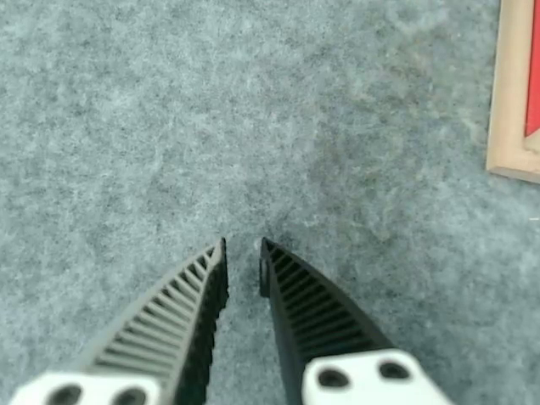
does the camera sit more than 7cm from the red triangle at (534, 92) Yes.
Can you tell me whether the square wooden tray at (509, 100) or the point at (320, 382) is closer to the camera? Closer: the point at (320, 382)
Is the gap between the camera and the point at (267, 335) smaller than 9cm? No.
Depth estimate for the point at (207, 195), please. (Unit: centimeters) 14.7cm from the camera.
Pick the farther one: the point at (288, 254) or the point at (59, 290). The point at (59, 290) is deeper.
Please report the distance between the lens and the point at (338, 191). (Unit: centimeters) 14.9cm or so.
Please report the distance between the lens and the point at (44, 344). (Unit: centimeters) 13.7cm from the camera.
How far from the square wooden tray at (509, 100) is the point at (207, 195)? (Unit: centimeters) Somewhere around 11.8cm.
